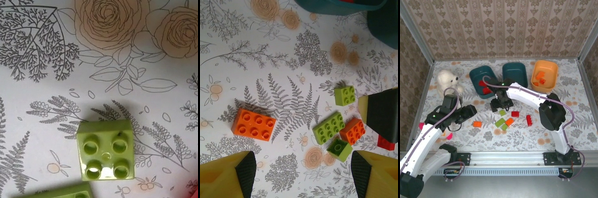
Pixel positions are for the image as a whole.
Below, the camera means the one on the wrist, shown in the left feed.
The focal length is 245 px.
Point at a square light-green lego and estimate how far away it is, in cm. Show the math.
Pixel: (106, 149)
Opposite edges: (104, 120), (107, 180)
Size in the image = √((107 − 104)² + (180 − 120)²) = 60 px
Real size ≈ 3.5 cm
Distance = focal length × real size ÷ size in the image = 245 × 3.5 ÷ 60 = 14.3 cm
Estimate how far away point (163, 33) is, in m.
0.133
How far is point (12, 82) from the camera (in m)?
0.150
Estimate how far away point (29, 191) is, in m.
0.177
